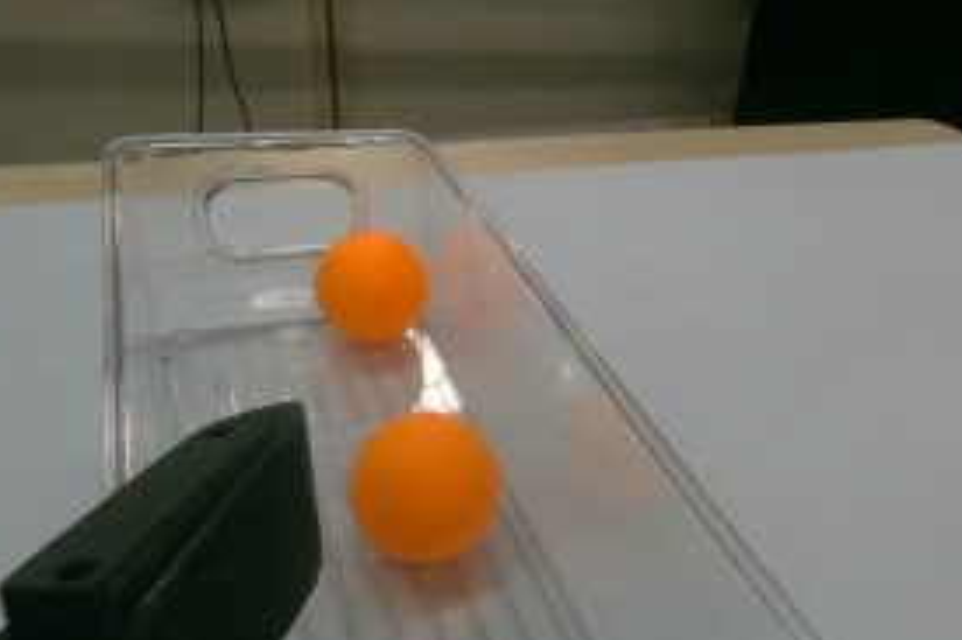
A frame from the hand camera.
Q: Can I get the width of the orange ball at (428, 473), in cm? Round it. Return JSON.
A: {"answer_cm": 4}
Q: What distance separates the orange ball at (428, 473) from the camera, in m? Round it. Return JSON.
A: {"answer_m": 0.19}
